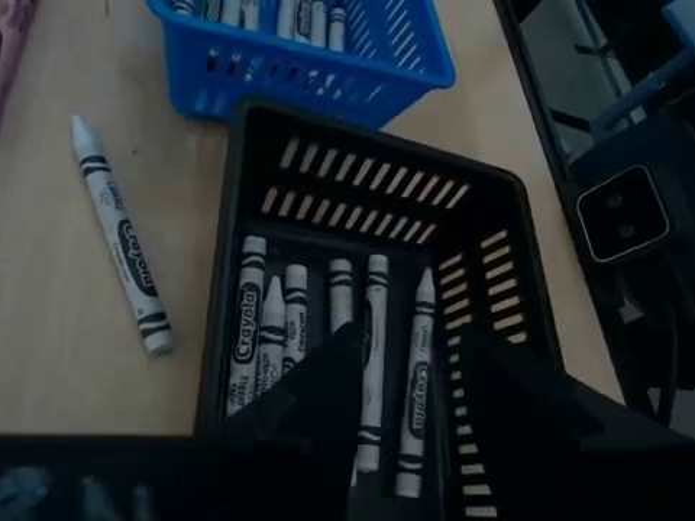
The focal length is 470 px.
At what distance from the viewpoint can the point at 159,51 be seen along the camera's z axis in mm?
205

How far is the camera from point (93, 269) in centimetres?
15.8

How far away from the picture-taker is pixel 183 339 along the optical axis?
0.160 metres

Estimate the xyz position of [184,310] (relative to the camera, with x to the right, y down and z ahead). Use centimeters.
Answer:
(-5.6, 1.7, 16.4)

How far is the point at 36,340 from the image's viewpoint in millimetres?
144

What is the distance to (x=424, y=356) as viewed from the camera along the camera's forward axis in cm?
18.1

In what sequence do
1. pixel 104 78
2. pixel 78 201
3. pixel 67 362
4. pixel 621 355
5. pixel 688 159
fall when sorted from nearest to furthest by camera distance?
pixel 67 362
pixel 78 201
pixel 104 78
pixel 621 355
pixel 688 159

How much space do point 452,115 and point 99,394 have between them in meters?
0.223

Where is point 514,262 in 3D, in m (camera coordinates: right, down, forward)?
(0.063, 0.001, 0.172)

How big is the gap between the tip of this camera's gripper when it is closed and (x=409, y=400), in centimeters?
7.2

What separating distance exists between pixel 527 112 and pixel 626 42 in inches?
103.35

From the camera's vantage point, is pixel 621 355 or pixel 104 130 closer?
pixel 104 130

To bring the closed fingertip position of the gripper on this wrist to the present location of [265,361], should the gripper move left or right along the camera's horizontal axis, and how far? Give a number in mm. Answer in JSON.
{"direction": "left", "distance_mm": 43}

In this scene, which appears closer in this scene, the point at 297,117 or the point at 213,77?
the point at 297,117

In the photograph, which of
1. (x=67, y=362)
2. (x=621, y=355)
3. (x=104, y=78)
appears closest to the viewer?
(x=67, y=362)

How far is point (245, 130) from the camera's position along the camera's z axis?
139mm

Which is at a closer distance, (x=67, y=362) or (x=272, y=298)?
(x=67, y=362)

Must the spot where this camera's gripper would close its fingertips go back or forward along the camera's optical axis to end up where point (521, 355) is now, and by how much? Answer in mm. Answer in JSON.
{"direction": "back", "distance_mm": 24}

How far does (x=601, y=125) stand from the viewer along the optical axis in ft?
3.504

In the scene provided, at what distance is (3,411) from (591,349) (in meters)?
0.244

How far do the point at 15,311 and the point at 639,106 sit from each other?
1.247 m

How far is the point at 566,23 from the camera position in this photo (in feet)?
7.564

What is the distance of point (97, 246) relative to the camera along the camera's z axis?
0.162 metres

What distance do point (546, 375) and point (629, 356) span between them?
204mm

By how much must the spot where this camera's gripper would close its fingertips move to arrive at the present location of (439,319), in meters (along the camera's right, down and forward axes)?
(0.023, 0.005, 0.087)

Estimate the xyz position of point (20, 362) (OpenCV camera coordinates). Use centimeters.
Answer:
(-9.5, 3.0, 14.0)

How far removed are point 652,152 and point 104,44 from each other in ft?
3.449
